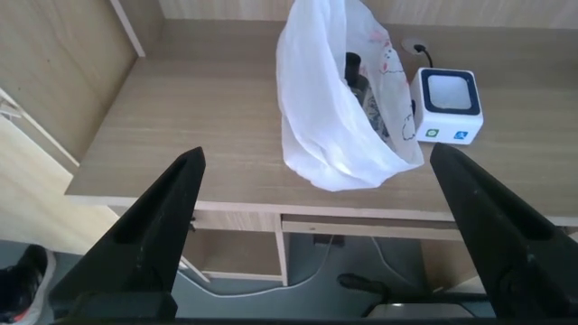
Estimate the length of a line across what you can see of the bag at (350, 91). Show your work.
Actual size ≈ 20.7 cm
Endpoints: (278, 98), (408, 87)
Size in the image = sqrt((408 - 278)^2 + (98 - 87)^2) = 130 px
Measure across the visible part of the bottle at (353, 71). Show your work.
Actual size ≈ 7.6 cm
Endpoints: (347, 52), (363, 101)
Size in the image = sqrt((363 - 347)^2 + (101 - 52)^2) = 52 px
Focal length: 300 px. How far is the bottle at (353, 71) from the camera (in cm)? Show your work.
Depth = focal length * actual size / size in the image = 300 * 7.6 / 52 = 43.8 cm
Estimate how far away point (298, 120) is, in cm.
41.6
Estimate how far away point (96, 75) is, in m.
0.53
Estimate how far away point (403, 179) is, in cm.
45.4
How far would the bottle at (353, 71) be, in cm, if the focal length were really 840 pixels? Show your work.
Depth = focal length * actual size / size in the image = 840 * 7.6 / 52 = 122.8 cm
